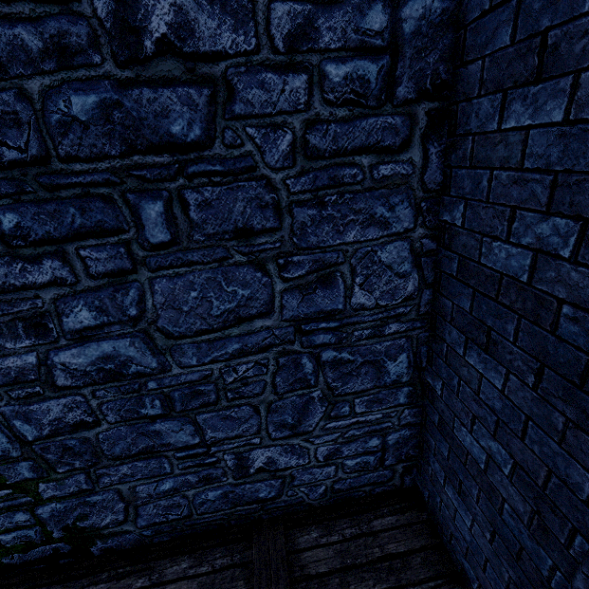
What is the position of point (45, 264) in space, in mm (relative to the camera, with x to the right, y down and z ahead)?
(-1657, -202, 2000)

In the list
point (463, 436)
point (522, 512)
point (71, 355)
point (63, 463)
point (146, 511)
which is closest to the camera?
point (522, 512)

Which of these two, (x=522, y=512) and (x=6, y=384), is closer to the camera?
(x=522, y=512)

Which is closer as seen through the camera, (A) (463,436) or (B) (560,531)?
(B) (560,531)

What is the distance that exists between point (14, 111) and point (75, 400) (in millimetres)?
2048

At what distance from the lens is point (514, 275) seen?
5.54 ft

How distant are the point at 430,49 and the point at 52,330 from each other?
3.13 m

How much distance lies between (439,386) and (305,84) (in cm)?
253

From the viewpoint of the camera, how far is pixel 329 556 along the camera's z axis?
307cm

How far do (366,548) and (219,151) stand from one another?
386 cm

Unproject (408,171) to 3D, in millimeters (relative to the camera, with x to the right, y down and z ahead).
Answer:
(789, -856, 2102)

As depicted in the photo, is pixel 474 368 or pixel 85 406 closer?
pixel 474 368

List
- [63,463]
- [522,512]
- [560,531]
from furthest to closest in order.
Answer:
[63,463], [522,512], [560,531]

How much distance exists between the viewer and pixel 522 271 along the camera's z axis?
1.63 m

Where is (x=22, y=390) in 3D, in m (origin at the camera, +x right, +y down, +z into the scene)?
(-2.11, 0.74, 2.34)

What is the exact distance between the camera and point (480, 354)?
2.07 m

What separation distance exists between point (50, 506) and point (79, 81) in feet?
11.8

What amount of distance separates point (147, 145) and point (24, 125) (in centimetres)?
65

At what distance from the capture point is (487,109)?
1676 mm

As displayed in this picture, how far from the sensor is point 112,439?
2.67 meters

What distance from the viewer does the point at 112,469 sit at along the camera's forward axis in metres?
2.80

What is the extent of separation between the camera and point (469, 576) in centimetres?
269

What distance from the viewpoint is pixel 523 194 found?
1552mm
